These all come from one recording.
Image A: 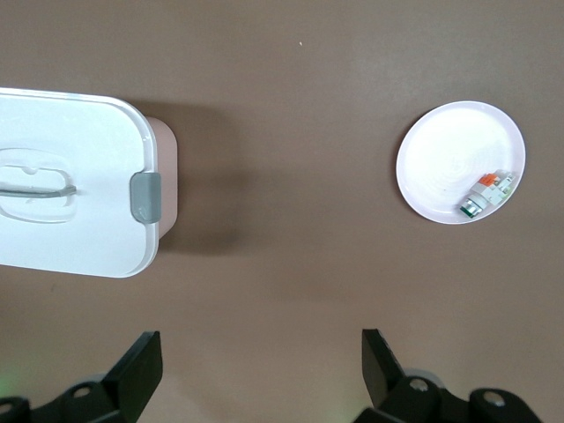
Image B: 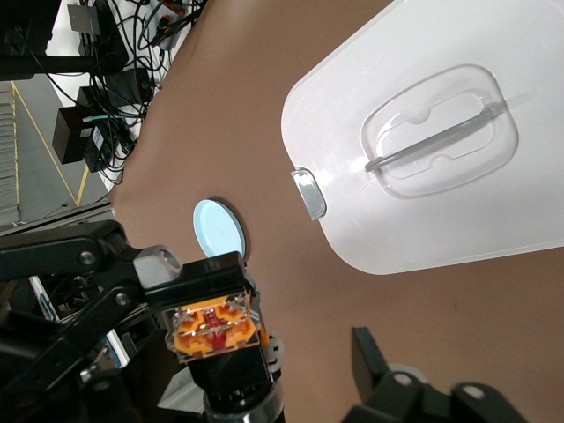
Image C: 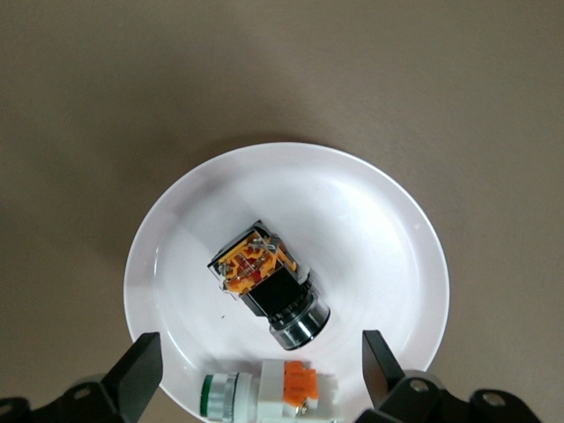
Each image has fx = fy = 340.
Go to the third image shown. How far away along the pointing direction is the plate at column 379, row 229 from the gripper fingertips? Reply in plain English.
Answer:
The axial distance from the jaws to the plate at column 379, row 229 is 3.8 cm.
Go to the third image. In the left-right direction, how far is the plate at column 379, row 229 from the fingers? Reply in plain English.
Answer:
The lateral offset of the plate at column 379, row 229 from the gripper fingertips is 6.6 cm right.
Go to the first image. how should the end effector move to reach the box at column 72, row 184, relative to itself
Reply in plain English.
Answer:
The TCP reaches the box at column 72, row 184 after a tool-frame translation of 26.1 cm left, 6.4 cm up and 28.6 cm forward.
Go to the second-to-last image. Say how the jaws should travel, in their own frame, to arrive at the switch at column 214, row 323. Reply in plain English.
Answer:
To bring the fingertips to the switch at column 214, row 323, the gripper must move 1.2 cm left, 3.1 cm up and 5.2 cm back.
